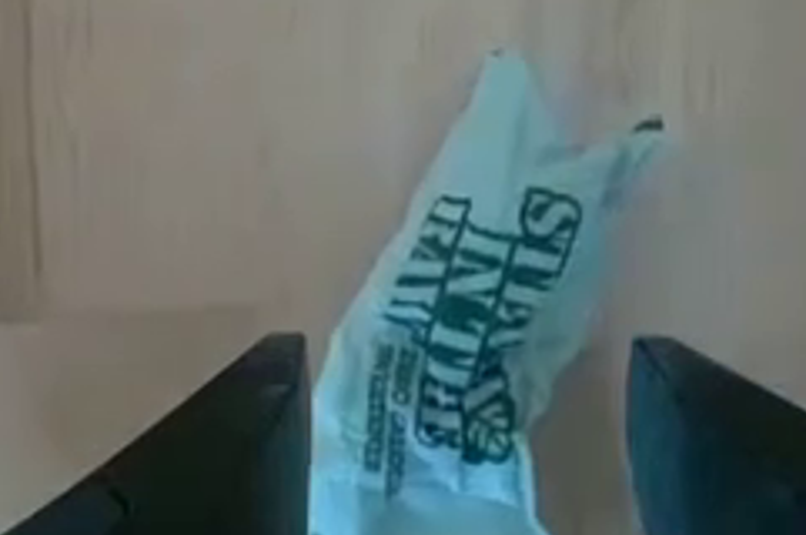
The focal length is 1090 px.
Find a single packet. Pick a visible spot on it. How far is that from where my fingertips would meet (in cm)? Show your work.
Where the fingertips would meet: pixel (474, 384), depth ≈ 11.0 cm
Single packet: pixel (449, 369), depth ≈ 11.1 cm
Forward = object depth - fingertip depth = 11.1 - 11.0 = 0.1 cm
Right of the fingertips ≈ -0.2 cm
Down from the fingertips ≈ -0.1 cm
Distance = √(forward² + right² + down²) = √(0.1² + (-0.2)² + (-0.1)²) = 0.2 cm
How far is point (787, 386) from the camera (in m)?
0.121
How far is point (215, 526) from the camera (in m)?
0.067
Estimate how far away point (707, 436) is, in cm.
8.5
